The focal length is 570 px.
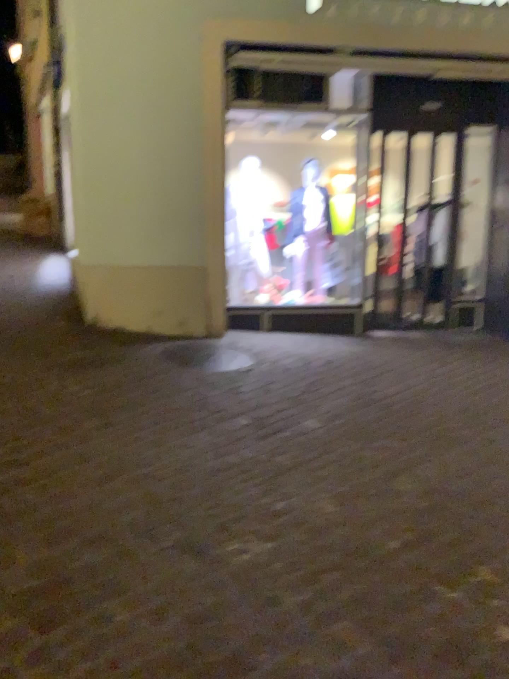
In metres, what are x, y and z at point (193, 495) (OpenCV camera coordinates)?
(-0.26, 0.71, 2.44)

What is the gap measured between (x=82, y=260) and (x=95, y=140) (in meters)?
1.00

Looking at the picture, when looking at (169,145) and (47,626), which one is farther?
(169,145)

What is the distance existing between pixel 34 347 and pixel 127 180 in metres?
1.60

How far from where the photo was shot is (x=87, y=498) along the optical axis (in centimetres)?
235

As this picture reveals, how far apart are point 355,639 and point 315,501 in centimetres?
77

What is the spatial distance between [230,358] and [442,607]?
2.81m

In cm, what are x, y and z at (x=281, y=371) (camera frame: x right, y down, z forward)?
(20, 29, 422)

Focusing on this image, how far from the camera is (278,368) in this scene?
4281 mm

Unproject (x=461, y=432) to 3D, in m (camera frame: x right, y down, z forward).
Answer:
(1.21, 0.58, 3.29)

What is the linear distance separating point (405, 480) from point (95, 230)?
3336 mm

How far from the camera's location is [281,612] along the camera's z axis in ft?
5.95

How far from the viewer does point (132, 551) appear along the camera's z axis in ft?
6.72

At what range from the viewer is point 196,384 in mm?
3816

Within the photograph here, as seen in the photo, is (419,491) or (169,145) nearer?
(419,491)

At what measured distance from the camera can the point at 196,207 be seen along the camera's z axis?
489cm

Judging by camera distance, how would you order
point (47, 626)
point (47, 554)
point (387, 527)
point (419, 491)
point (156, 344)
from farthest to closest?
1. point (156, 344)
2. point (419, 491)
3. point (387, 527)
4. point (47, 554)
5. point (47, 626)

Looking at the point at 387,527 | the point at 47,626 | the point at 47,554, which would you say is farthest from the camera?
the point at 387,527

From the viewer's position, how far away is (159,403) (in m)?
3.43

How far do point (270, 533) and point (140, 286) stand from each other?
3.11 m

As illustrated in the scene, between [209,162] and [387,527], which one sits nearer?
[387,527]

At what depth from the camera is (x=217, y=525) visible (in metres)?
2.25

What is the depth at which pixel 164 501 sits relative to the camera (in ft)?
7.82
